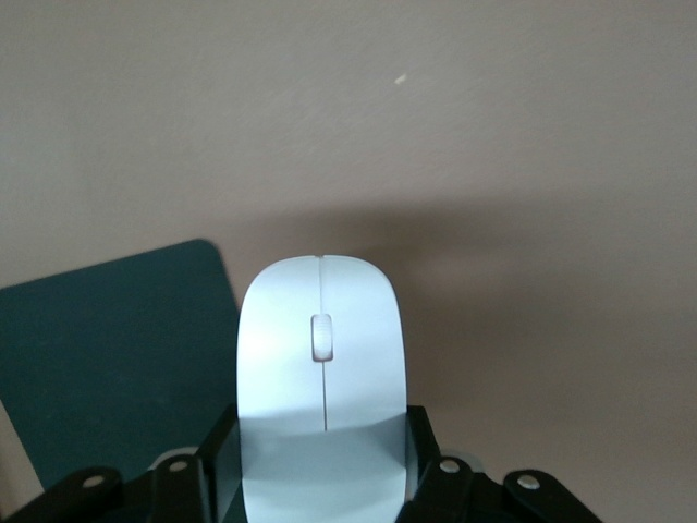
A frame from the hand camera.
Input: What's the distance from my viewpoint to point (x=526, y=105)?
A. 28.6 cm B. 20.2 cm
Output: B.
Input: Tell me the distance between the camera and point (x=410, y=455).
A. 13.4 cm B. 3.4 cm C. 6.7 cm
Output: A.
Input: What distance is point (x=270, y=140) from the camera at?
A. 10.7 cm B. 21.2 cm C. 42.0 cm
Output: B.
Input: Tell me the distance between the camera and point (x=485, y=43).
A. 42.5 cm B. 19.6 cm
Output: B.
Input: What is the Euclidean distance between point (x=162, y=21) and point (x=270, y=140)?
A. 5.0 cm B. 7.4 cm C. 11.1 cm D. 3.3 cm
Output: B.
Input: For the log: distance between point (x=485, y=43) and point (x=526, y=105)?
A. 1.8 cm B. 3.5 cm C. 2.5 cm D. 1.3 cm
Output: B.
Input: Is distance camera to point (x=341, y=195) smaller than 11 cm?
A. No B. Yes
Output: A.
Input: depth of point (x=61, y=320) relative to point (x=162, y=21), how much more
A. 2.8 cm B. 4.2 cm C. 6.4 cm
Output: B.
